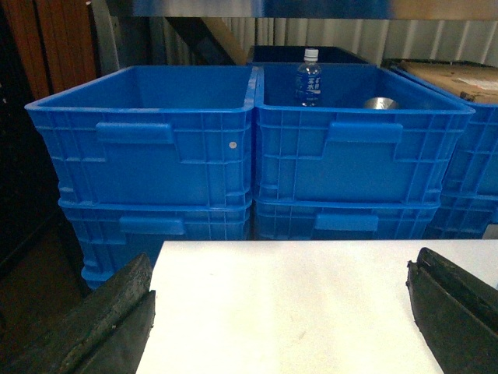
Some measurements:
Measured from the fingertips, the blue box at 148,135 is 364 mm away.
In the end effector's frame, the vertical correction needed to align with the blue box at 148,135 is 75 mm down.
